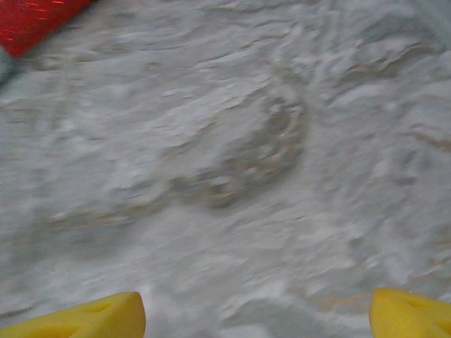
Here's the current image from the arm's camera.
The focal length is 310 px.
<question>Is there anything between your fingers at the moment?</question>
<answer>No, nothing is held.</answer>
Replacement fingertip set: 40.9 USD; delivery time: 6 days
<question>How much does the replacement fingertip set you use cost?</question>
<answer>40.9 USD</answer>
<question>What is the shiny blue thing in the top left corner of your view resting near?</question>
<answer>The shiny thing in the top left corner is red, not blue, and it's at the edge of the marbled surface in view.</answer>
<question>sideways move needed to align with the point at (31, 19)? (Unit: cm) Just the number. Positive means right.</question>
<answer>-19.6</answer>
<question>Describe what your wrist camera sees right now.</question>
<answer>I see a grey and white marbled surface with darker, brownish veins running across it. Two yellow gripper fingertips show at the bottom corners, and part of a shiny red object is in the top left corner. The middle of the surface is clear of objects.</answer>
